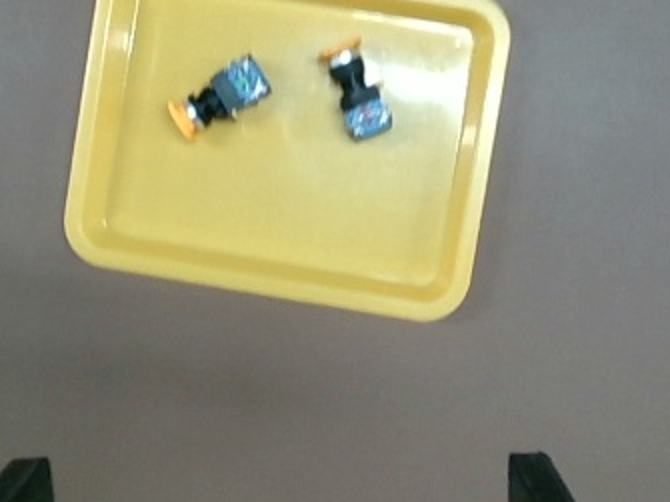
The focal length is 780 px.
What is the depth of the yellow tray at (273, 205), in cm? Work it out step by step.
Real span ≈ 33.1 cm
Edge pixels: (82, 95), (489, 163)
Apparent span = √((489 - 82)² + (163 - 95)²) = 413 px
Distance from the camera = focal length · real span / apparent span = 780 · 33.1 / 413 = 62.5 cm
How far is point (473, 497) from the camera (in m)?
0.646
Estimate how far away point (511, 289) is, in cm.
64.0
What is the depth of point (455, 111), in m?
0.639
